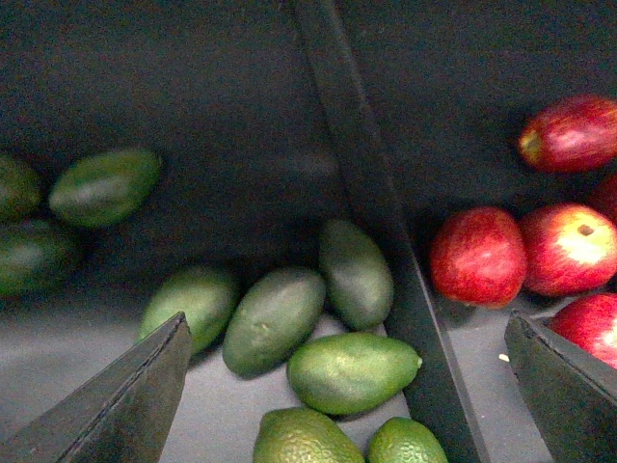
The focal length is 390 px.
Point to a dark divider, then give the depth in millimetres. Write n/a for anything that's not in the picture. <386, 240>, 329 mm
